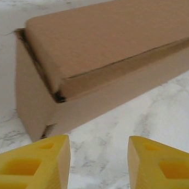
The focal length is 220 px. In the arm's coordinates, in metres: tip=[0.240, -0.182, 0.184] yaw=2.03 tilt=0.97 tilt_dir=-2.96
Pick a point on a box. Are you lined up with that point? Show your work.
Box: pixel (142, 42)
Spot straight below the gripper: (43, 160)
Error right in the picture ≈ 0.031 m
Error up in the picture ≈ 0.066 m
Picture right, in the arm's axes = (cos(yaw), sin(yaw)) = (cos(2.03), sin(2.03)) = (-0.443, 0.896)
Picture up, in the arm's axes = (-sin(yaw), cos(yaw)) = (-0.896, -0.443)
Move = error right · picture right + error up · picture up = 0.031 · (-0.443, 0.896) + 0.066 · (-0.896, -0.443) = (-0.073, -0.001) m
New position = tip + move = (0.240, -0.182) + (-0.073, -0.001) = (0.167, -0.183) m
Length of the move = √((-0.073)² + (-0.001)²) = 0.073 m
Lined up (within 0.02 m)? 0.073 ≥ 0.02, so no
